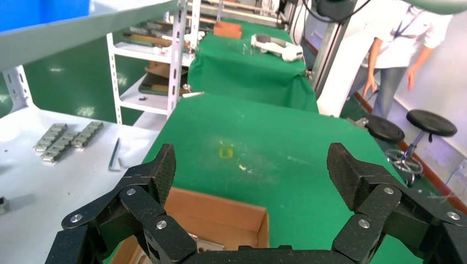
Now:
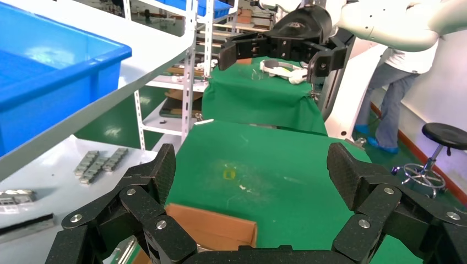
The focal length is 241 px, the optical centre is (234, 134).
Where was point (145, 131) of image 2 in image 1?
[122, 108]
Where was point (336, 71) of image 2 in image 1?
[328, 52]
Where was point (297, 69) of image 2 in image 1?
[290, 46]
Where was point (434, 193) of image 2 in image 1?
[413, 179]
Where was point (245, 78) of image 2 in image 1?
[235, 53]
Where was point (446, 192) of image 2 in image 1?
[423, 177]
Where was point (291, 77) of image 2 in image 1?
[284, 54]
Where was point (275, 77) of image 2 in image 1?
[267, 53]
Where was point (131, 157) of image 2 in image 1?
[107, 132]
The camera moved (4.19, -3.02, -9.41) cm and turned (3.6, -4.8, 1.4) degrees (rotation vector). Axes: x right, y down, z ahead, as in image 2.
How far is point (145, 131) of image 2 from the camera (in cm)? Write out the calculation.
In image 1: (122, 108)
Lens distortion: small
Without the rotation = (122, 108) rotated by (-3.6, 4.8, -1.4) degrees = (146, 126)
Disparity in y = 126 - 131 = -5 px, too small to triangulate
Depth by eye ≈ 220.4 cm
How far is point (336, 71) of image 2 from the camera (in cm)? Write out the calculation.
In image 1: (328, 52)
Lens distortion: small
Without the rotation = (328, 52) rotated by (-3.6, 4.8, -1.4) degrees = (348, 63)
Disparity in x = 348 - 336 = 12 px
Pixels from centre = 348 - 234 = 114 px
Depth = (focal length · move right - pixels from centre · move ahead) / disparity = (241 · 4.19 - 114 · (-9.41)) / 12 = (1009.79 - (-1072.74)) / 12 = 2082.53 / 12 = 173.5 cm
